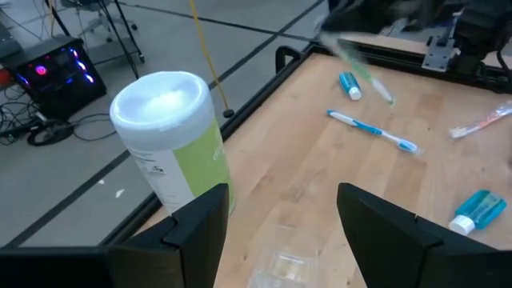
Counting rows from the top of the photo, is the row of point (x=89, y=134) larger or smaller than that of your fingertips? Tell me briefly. The row number is smaller for point (x=89, y=134).
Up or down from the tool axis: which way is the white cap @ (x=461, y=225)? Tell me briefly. It's down in the gripper's frame.
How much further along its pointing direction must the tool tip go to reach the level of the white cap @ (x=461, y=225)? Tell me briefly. 194 millimeters or so.
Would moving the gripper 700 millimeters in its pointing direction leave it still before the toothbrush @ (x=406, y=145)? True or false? False.
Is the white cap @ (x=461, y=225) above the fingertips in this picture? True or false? False.
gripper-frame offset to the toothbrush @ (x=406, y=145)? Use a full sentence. Go 254 millimeters to the right, 100 millimeters down and 340 millimeters forward.
